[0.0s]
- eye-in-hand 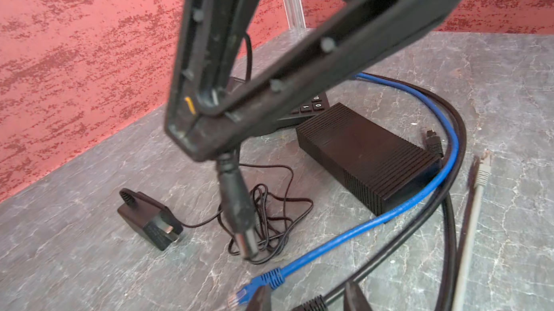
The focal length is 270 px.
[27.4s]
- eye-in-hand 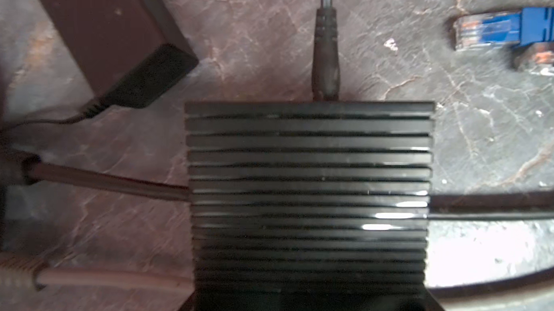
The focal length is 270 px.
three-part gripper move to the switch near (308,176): right: 0.1 cm, then up: 5.1 cm, then back: 0.5 cm
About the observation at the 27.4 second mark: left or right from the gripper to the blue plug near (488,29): right
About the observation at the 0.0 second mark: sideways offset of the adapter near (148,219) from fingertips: left: 13.8 cm
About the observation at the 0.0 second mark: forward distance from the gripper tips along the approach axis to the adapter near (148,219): 12.7 cm
